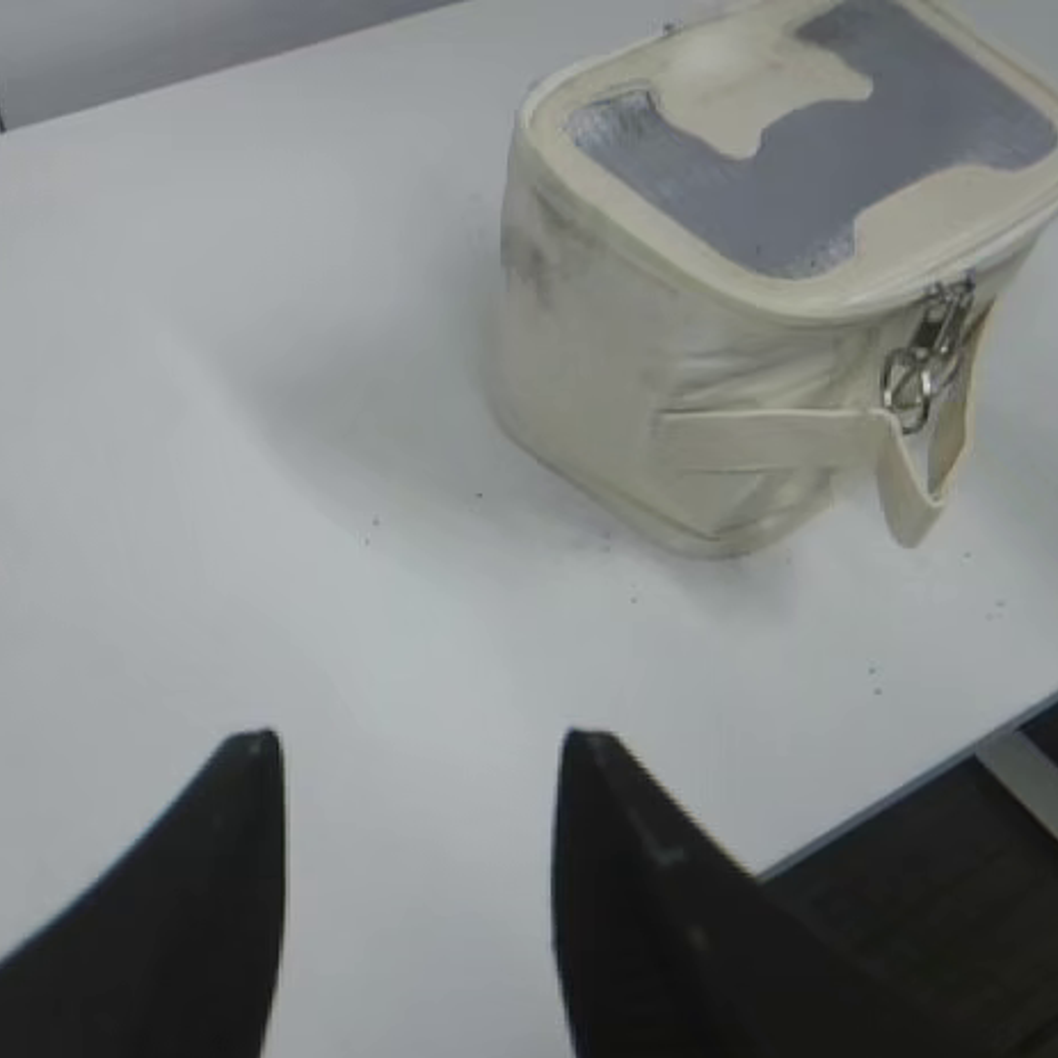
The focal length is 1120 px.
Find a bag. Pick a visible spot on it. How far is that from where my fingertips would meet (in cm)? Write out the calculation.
Where the fingertips would meet: at (411, 807), depth ≈ 12.0 cm
Bag: at (645, 389), depth ≈ 39.2 cm
Forward = object depth − fingertip depth = 39.2 − 12.0 = 27.2 cm
Right of the fingertips ≈ 8.7 cm
Down from the fingertips ≈ -7.4 cm
Straight-line distance = √(forward² + right² + down²) = √(27.2² + 8.7² + (-7.4)²) = 29.5 cm
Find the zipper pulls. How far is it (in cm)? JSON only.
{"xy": [919, 366], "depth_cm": 37.9}
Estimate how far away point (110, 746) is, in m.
0.396
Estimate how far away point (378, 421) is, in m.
0.500
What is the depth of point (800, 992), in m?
0.072
